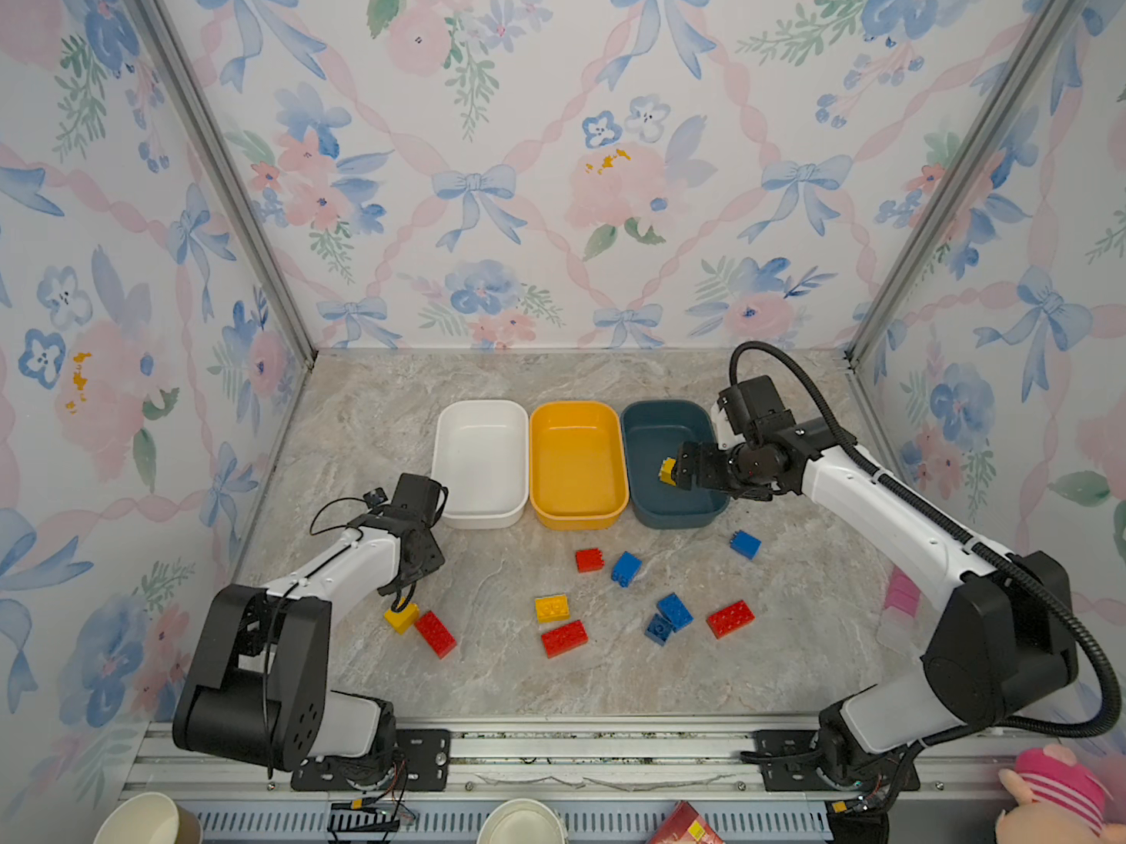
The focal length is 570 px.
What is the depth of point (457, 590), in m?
0.904
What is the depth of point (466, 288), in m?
1.142
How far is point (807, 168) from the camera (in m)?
0.960
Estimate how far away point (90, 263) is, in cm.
66.6
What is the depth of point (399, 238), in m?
1.057
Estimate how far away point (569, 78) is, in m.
0.859
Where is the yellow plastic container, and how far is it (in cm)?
(579, 455), 106.4 cm
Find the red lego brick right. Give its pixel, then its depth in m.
(739, 615), 0.862 m
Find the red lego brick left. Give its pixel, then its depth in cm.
(433, 631), 84.5 cm
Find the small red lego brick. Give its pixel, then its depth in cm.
(588, 561), 93.7 cm
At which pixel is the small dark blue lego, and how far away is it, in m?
(659, 629), 0.851 m
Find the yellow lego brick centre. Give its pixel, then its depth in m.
(552, 608), 0.882 m
